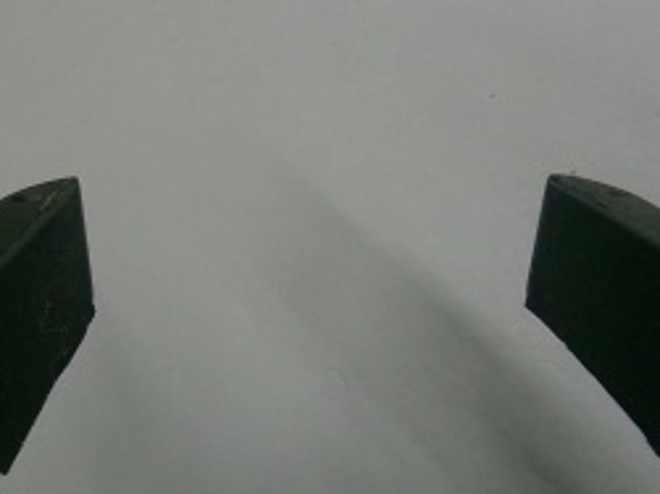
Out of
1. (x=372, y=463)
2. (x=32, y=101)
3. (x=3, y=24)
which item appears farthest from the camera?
(x=3, y=24)

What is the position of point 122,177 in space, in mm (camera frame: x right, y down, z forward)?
(-66, -22, 174)

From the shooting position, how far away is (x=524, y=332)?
0.440 ft

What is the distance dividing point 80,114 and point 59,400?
0.323 ft

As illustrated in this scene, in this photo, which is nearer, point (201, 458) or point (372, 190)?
point (201, 458)

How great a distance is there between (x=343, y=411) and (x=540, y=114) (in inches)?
3.68

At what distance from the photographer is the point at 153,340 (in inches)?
5.88

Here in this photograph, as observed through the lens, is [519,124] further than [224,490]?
Yes

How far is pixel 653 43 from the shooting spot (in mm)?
160

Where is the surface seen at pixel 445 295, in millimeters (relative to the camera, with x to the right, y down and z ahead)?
(27, 11, 141)

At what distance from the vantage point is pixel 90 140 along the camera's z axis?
0.183 m

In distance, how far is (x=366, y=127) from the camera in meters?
0.166

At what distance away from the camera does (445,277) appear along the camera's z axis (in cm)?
14.3

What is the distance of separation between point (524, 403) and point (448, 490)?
0.080 feet

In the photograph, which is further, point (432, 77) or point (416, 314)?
point (432, 77)

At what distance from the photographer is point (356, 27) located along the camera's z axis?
0.183 m

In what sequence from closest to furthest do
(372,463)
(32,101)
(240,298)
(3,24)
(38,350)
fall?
(38,350) → (372,463) → (240,298) → (32,101) → (3,24)

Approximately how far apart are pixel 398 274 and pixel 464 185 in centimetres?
3.0

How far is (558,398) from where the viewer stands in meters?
0.127

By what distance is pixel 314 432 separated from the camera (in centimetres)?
13.3

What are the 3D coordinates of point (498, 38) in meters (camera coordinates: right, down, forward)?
(0.049, -0.062, 0.171)

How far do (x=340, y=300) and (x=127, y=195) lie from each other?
0.249 ft
